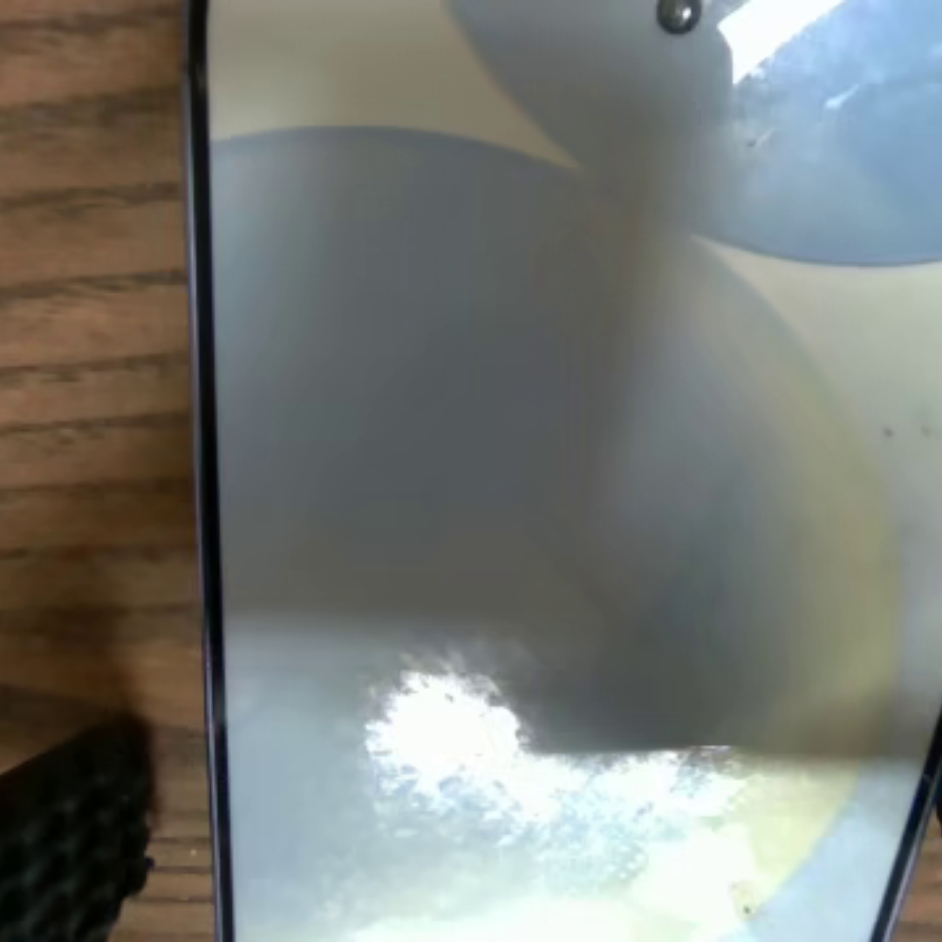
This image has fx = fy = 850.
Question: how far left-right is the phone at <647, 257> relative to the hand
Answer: About 1.1 cm to the right.

